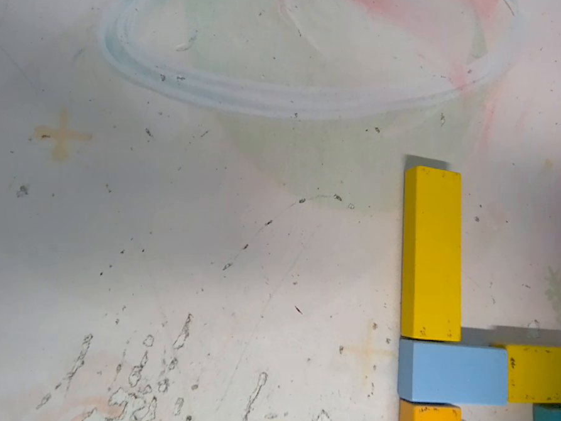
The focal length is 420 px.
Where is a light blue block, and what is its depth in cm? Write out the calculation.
Pixel: (447, 372)
Edge pixels: (398, 369), (508, 376)
Apparent span = sqrt((508 - 398)^2 + (376 - 369)^2) = 110 px
Real span ≈ 6.3 cm
Distance from the camera = focal length * real span / apparent span = 420 * 6.3 / 110 = 24.1 cm
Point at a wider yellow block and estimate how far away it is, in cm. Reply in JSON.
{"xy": [548, 372], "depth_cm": 24.4}
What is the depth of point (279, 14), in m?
0.245
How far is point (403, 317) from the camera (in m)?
0.235
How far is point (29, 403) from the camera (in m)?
0.182
